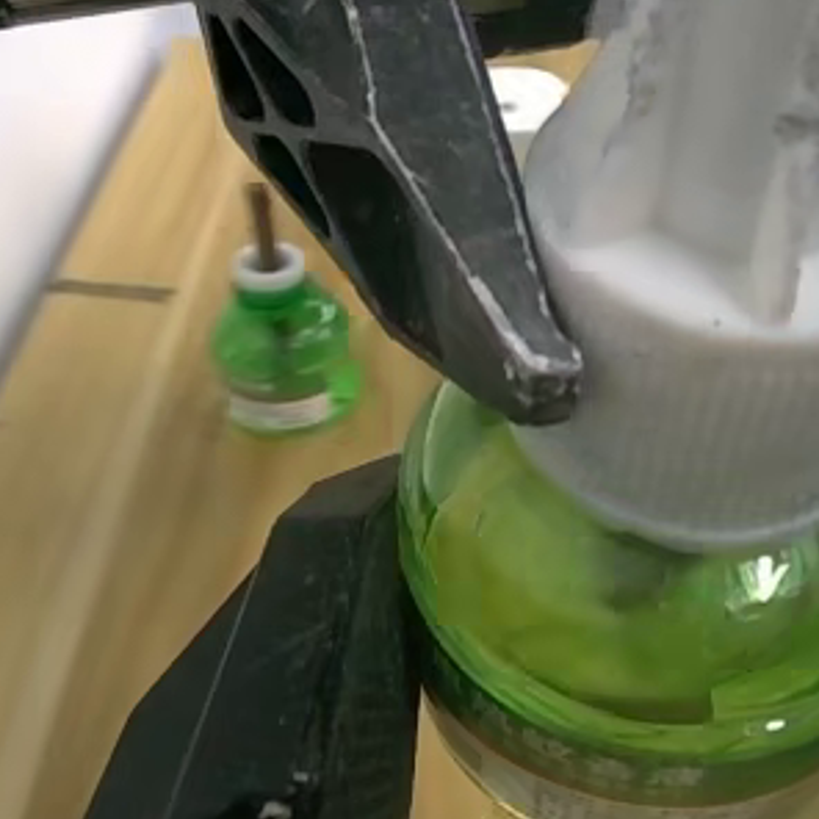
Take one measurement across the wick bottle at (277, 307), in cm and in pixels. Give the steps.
True size ≈ 3.4 cm
Opposite edges: (218, 323), (331, 294)
Apparent size = √((331 − 218)² + (323 − 294)²) = 117 px
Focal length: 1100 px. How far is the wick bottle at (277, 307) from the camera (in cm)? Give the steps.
Depth = focal length × true size / apparent size = 1100 × 3.4 / 117 = 32.0 cm
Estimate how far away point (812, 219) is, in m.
0.06
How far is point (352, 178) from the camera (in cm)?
7.2
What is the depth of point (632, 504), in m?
0.07
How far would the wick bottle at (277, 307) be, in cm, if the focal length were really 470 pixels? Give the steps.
Depth = focal length × true size / apparent size = 470 × 3.4 / 117 = 13.7 cm
